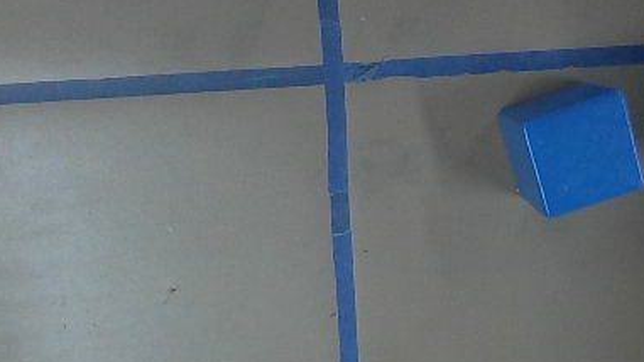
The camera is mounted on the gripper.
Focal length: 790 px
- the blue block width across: 5.9 centimeters.
